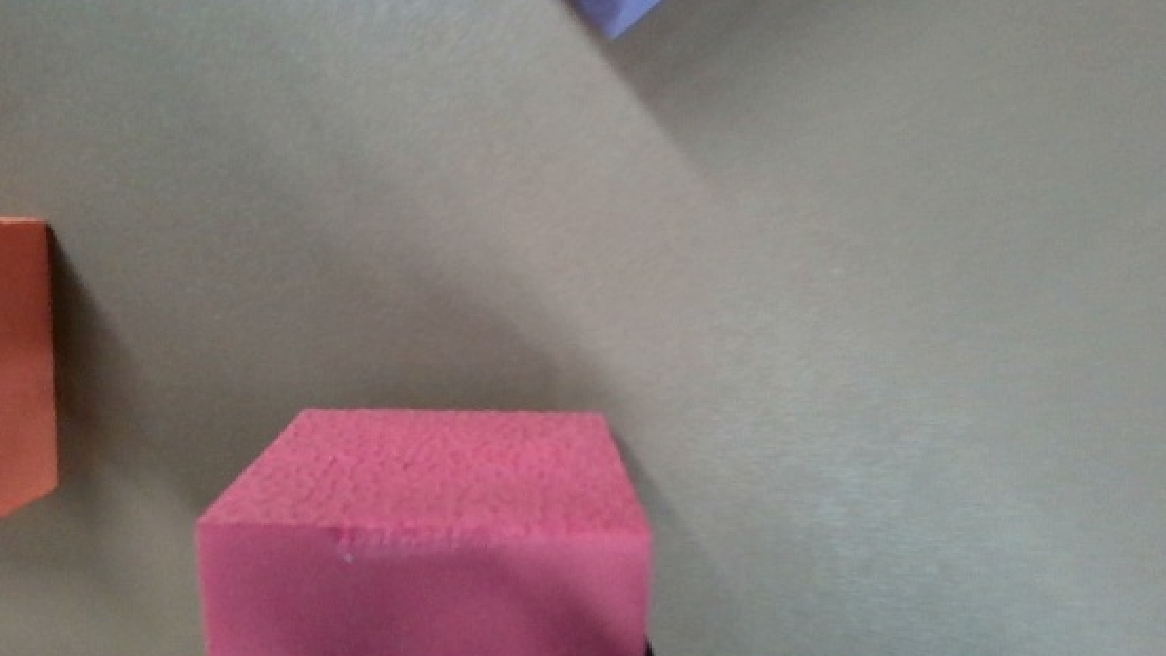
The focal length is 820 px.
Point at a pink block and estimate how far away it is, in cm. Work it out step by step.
Pixel: (429, 579)
Endpoints: (207, 632), (644, 632)
Apparent size = 644 − 207 = 437 px
Physical size ≈ 5.9 cm
Distance from the camera = focal length × physical size ÷ apparent size = 820 × 5.9 ÷ 437 = 11.1 cm
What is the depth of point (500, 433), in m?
0.151
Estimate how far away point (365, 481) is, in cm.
12.4
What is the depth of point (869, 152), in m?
0.167
